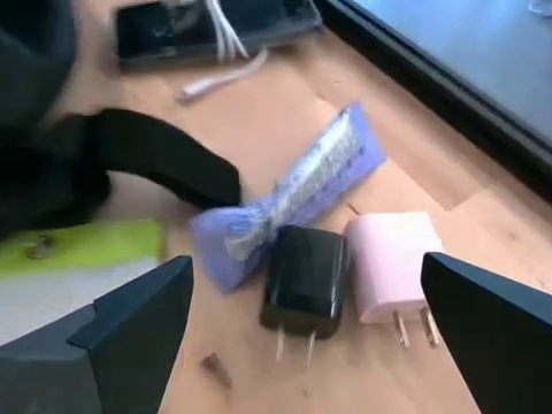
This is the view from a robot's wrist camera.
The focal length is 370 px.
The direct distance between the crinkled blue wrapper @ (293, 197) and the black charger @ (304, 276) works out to 4.0cm.
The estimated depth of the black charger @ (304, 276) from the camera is 15.2cm.
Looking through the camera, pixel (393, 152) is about 23.2cm away.
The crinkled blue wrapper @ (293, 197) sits 17.5cm from the camera.
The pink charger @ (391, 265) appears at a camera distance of 15.7cm.
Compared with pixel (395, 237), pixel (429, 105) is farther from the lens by 9.0cm.
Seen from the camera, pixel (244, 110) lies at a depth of 24.3cm.
